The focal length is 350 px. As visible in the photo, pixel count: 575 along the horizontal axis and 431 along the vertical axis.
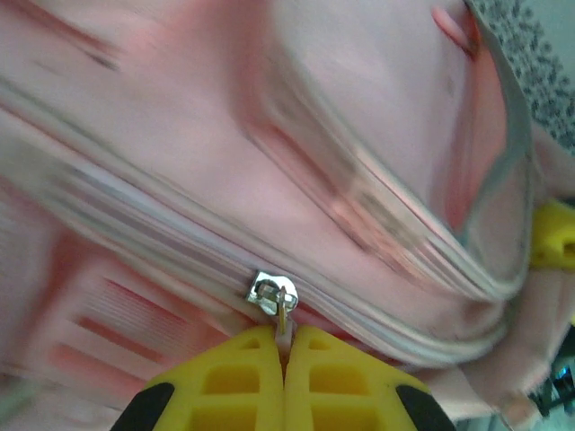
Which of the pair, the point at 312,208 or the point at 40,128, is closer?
the point at 40,128

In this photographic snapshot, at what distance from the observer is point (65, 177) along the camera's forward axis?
7.9 centimetres

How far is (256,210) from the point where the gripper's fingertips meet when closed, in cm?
3.7

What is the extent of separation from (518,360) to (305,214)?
0.341 feet

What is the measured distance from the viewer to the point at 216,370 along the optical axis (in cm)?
7.1

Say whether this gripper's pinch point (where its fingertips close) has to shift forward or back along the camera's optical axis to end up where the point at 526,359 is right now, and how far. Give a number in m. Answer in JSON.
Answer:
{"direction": "forward", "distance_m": 0.040}

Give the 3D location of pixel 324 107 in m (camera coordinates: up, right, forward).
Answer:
(0.032, 0.013, 0.102)

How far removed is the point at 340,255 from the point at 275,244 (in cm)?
2.5

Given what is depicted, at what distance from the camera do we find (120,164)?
0.08m

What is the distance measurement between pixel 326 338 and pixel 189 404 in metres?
0.04

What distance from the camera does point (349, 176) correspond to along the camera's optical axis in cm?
10.9

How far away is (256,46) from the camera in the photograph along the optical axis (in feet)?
0.34

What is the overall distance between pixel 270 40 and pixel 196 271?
6.8 centimetres

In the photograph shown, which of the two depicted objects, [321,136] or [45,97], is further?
[321,136]

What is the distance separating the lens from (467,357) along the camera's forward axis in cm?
13.3

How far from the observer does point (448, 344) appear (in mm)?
127

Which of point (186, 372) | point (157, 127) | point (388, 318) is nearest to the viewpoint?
point (186, 372)

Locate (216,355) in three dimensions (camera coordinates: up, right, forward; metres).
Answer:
(-0.029, -0.014, 0.075)

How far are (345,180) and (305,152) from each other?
1.5cm

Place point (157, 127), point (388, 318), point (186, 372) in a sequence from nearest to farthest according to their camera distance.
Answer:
point (186, 372)
point (157, 127)
point (388, 318)

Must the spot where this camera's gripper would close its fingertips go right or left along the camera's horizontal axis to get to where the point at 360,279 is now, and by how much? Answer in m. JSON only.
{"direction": "right", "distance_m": 0.025}

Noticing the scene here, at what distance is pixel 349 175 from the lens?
4.27 inches

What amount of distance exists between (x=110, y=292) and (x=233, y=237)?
0.104 feet

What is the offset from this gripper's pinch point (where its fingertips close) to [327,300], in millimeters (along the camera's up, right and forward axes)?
(10, 13, 12)

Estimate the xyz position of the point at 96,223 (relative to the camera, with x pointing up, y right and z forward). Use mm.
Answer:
(-1, -42, 80)

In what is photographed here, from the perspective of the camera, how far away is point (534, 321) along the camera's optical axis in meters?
0.14
